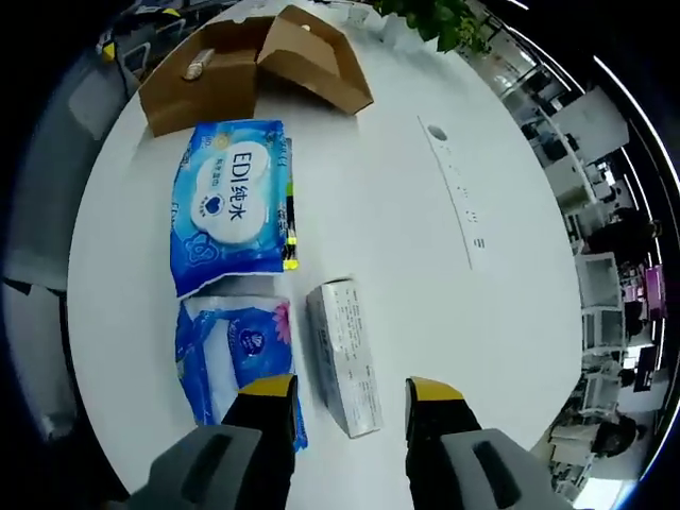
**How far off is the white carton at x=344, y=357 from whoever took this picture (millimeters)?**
143 mm

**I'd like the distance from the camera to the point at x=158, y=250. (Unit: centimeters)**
16.5 cm

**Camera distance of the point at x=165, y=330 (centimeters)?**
15.4 cm

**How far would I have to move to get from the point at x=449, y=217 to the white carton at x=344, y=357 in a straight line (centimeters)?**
24.0 cm

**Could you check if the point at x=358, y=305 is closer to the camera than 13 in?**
yes

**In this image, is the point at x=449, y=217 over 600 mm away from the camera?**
no

